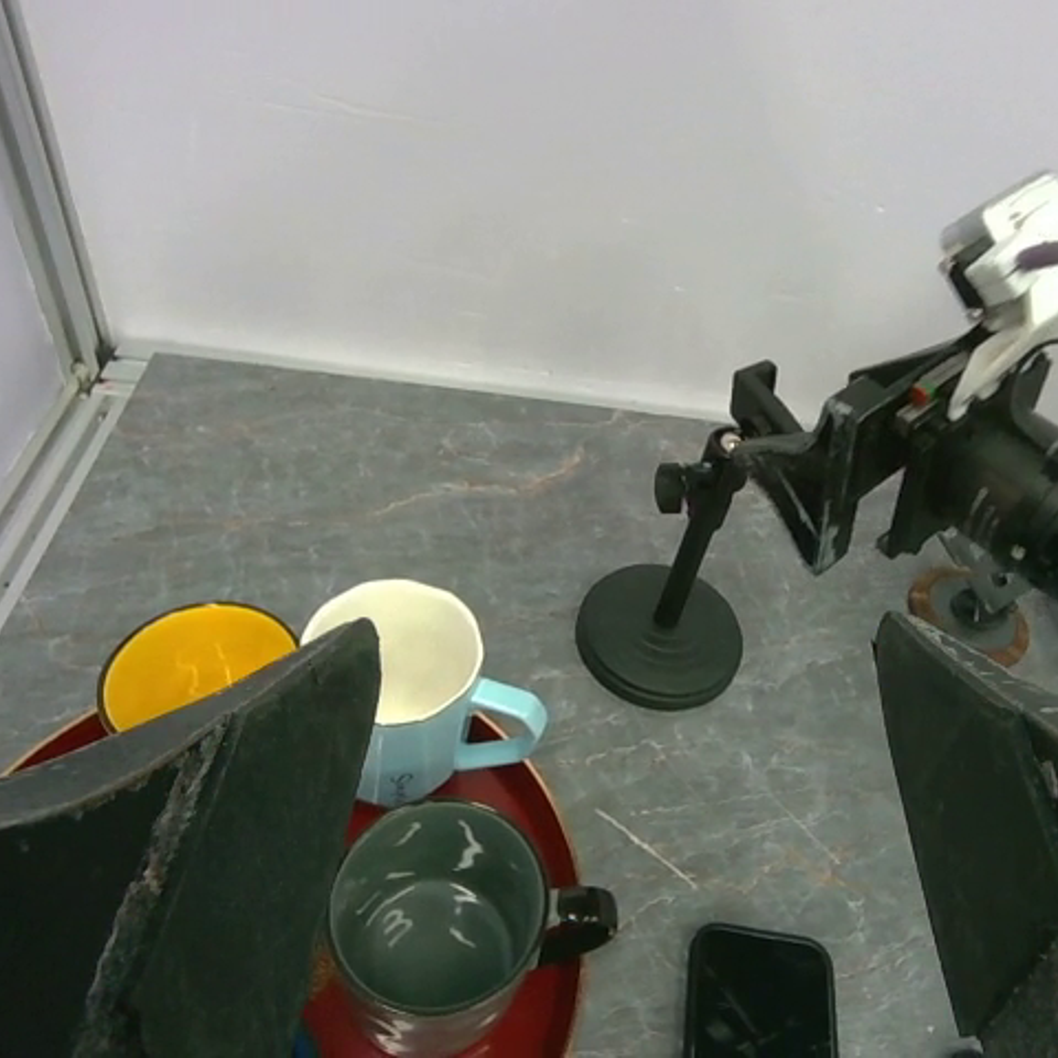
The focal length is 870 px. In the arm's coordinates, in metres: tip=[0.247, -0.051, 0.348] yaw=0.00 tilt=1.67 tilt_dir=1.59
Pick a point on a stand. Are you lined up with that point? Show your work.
Stand: pixel (657, 633)
Spot straight below the gripper: below the picture
Offset right in the picture ≈ 0.078 m
Offset up in the picture ≈ 0.263 m
Picture right, in the arm's axes = (cos(yaw), sin(yaw)) = (cos(0.00), sin(0.00)) = (1.000, 0.000)
Picture up, in the arm's axes = (-sin(yaw), cos(yaw)) = (0.000, 1.000)
Move = offset right · picture right + offset up · picture up = 0.078 · (1.000, 0.000) + 0.263 · (0.000, 1.000) = (0.078, 0.263) m
Target = tip + move = (0.247, -0.051) + (0.078, 0.263) = (0.325, 0.212) m
Distance to move = √(0.078² + 0.263²) = 0.274 m
Lined up (within 0.02 m)? 0.274 ≥ 0.02, so no
